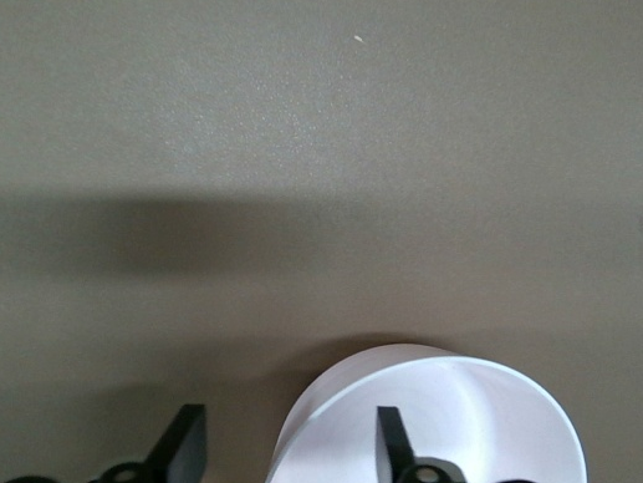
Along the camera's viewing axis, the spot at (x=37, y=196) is 168 mm out.
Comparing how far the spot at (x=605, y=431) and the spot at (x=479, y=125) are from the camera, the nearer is the spot at (x=479, y=125).
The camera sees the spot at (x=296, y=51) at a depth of 177 mm.
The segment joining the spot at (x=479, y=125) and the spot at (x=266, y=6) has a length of 93 mm.
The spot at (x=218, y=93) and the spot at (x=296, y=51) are 33 mm apart.
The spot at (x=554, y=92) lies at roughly 197 mm from the camera.
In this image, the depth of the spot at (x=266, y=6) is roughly 173 mm.
